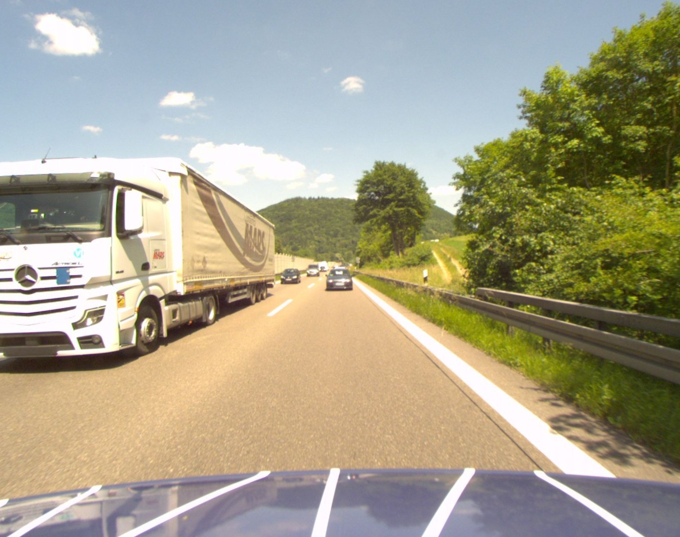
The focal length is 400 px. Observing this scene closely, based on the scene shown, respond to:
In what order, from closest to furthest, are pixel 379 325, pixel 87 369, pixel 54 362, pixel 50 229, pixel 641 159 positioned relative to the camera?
1. pixel 54 362
2. pixel 87 369
3. pixel 50 229
4. pixel 379 325
5. pixel 641 159

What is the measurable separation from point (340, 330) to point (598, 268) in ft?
19.1

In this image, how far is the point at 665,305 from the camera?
5.28 meters

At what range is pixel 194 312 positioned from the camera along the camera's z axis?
9.62 m

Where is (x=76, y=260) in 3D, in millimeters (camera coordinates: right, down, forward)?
(-4062, -120, 6068)

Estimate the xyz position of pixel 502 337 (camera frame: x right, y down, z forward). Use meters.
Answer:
(3.09, 1.31, 7.61)

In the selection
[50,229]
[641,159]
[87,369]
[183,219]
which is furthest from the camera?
[641,159]

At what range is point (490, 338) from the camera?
7.61 meters

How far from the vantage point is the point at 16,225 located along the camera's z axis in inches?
290

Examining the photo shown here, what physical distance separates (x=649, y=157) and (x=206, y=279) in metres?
14.6

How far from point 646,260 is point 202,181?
9457mm

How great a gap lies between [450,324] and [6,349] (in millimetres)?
8256

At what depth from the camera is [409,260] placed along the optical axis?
4274 centimetres

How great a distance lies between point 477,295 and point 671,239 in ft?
12.3

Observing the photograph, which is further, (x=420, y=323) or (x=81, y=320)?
(x=420, y=323)

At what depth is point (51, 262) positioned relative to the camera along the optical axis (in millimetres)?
6042

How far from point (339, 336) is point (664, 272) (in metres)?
6.14

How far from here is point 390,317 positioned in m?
12.4

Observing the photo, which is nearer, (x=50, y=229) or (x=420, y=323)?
(x=50, y=229)

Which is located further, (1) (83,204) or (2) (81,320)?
(1) (83,204)

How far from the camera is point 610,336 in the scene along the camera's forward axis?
4732 millimetres

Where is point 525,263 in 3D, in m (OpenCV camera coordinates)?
(4.47, -0.11, 9.65)

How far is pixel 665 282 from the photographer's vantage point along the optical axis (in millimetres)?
5275
